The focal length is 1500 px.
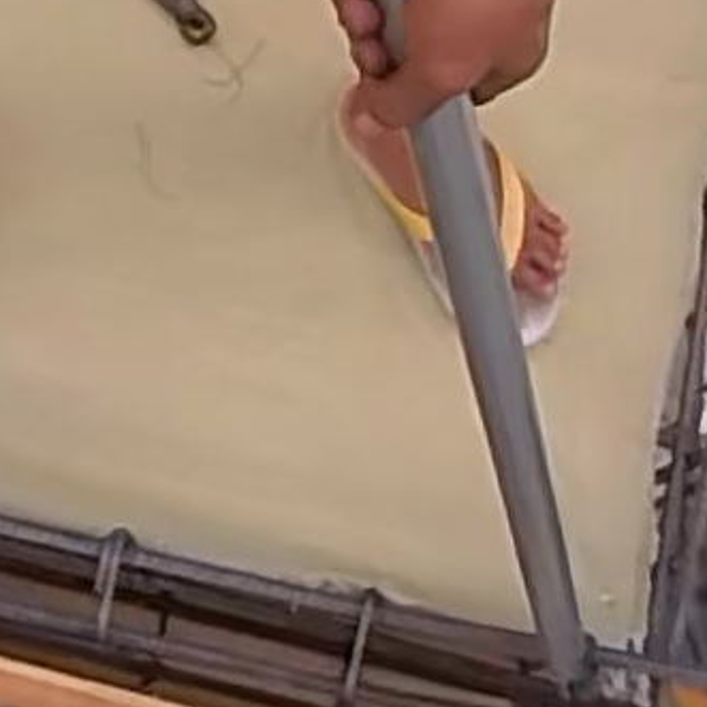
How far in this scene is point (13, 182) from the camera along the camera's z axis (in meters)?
1.164

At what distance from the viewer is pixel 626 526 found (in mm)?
1175

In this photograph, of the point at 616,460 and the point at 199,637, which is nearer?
the point at 199,637

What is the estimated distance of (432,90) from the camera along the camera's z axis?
0.542 metres

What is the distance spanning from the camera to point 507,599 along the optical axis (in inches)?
42.99

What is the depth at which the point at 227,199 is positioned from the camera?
46.87 inches

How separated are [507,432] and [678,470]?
0.452 meters

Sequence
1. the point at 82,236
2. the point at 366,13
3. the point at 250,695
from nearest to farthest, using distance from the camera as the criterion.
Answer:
the point at 366,13 → the point at 250,695 → the point at 82,236

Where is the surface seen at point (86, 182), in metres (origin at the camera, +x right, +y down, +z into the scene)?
(-0.212, -0.136, 1.176)

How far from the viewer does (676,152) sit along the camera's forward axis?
4.153 feet

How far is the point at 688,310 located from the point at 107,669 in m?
0.565

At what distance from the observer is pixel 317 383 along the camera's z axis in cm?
114.6

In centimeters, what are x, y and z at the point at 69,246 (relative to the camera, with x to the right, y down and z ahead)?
(-22.3, -8.4, 116.2)

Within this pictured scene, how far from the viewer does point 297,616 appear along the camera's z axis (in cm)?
108.7

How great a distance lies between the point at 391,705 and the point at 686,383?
375 mm

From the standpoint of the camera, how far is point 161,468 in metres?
1.115

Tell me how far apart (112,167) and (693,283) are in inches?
19.43

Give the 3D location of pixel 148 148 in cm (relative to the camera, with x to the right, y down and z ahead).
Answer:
(-16.5, -16.5, 119.0)

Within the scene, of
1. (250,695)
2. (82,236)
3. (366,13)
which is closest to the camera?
(366,13)

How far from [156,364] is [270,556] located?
17.1 centimetres

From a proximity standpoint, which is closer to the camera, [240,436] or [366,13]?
[366,13]

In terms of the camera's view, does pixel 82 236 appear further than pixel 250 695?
Yes

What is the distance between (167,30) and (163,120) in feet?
0.262
